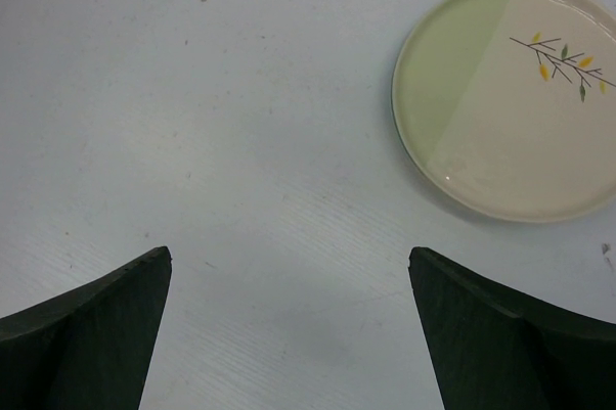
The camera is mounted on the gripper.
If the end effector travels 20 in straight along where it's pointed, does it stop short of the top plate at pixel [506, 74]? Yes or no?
No.

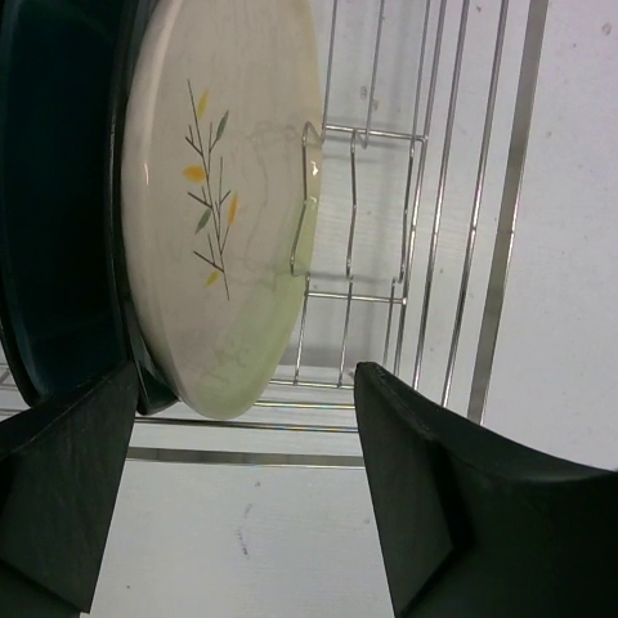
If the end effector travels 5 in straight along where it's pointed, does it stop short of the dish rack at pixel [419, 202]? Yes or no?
Yes.

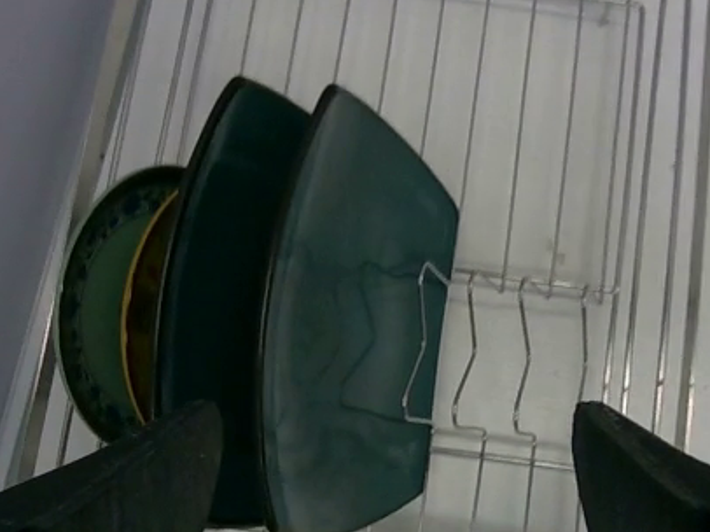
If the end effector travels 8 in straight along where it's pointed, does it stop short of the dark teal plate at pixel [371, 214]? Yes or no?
No.

